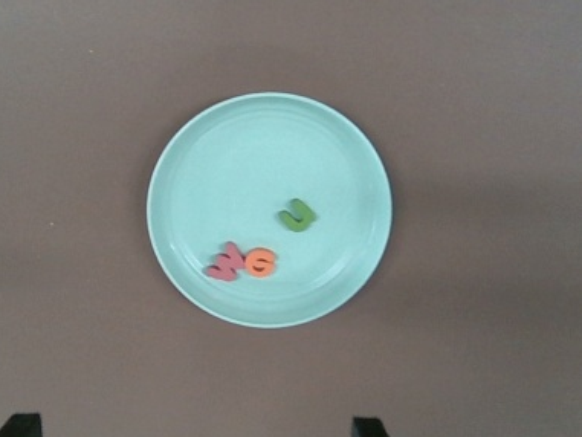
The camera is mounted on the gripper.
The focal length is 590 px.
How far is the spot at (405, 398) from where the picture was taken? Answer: Roughly 55.5cm.
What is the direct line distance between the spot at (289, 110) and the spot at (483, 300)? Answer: approx 23.9cm
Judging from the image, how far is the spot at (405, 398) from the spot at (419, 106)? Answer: Straight line: 26.6cm.
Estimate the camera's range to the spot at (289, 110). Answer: Depth: 46.5cm.
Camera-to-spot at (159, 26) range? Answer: About 46.0cm from the camera.
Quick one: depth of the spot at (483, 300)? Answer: Somewhere near 53.1cm.
